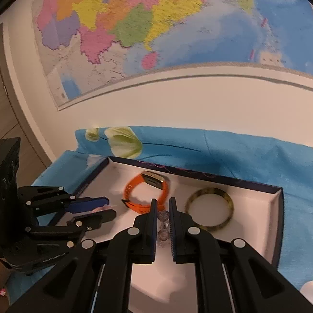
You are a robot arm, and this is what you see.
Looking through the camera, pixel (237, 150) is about 203 mm away.
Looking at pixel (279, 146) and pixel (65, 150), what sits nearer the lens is pixel (279, 146).
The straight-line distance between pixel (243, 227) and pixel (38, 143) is 1435 mm.
